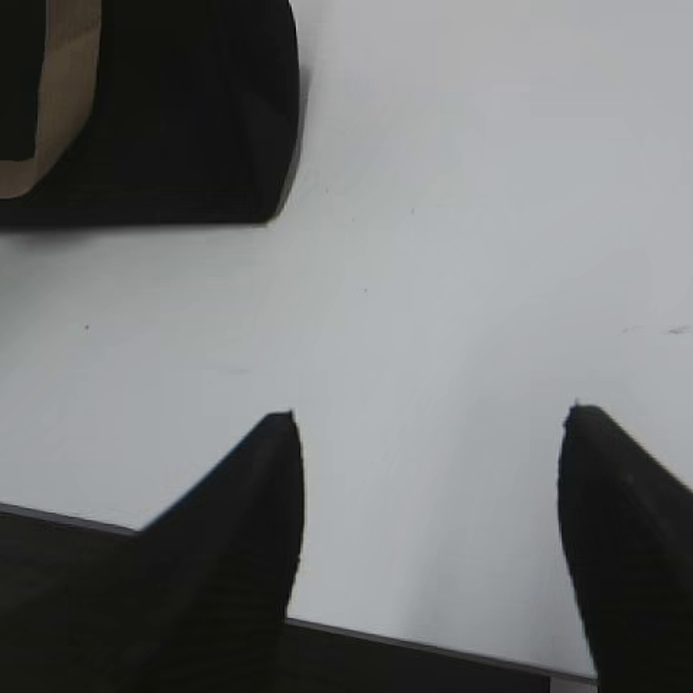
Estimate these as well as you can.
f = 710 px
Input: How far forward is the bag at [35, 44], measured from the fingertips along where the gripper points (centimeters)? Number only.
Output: 28.4
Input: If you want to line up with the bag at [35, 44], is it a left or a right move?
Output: left
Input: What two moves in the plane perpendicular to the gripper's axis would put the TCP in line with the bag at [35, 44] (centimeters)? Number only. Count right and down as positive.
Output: (-19.2, -5.2)
